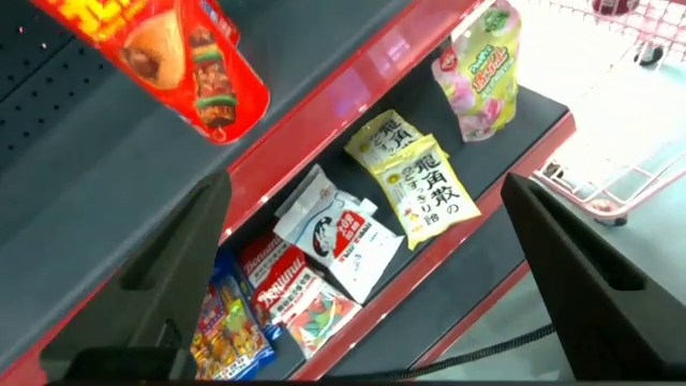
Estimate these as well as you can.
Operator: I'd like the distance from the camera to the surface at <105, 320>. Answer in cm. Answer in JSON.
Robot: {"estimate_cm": 7.3}
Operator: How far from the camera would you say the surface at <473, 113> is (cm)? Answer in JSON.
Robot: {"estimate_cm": 60.7}
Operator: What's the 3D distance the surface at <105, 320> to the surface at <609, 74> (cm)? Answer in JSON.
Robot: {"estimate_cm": 144.7}
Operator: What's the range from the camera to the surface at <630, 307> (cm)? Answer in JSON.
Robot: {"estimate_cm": 7.9}
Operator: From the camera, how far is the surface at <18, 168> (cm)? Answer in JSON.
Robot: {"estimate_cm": 43.5}
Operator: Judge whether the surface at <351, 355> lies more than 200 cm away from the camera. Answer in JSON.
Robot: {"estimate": false}
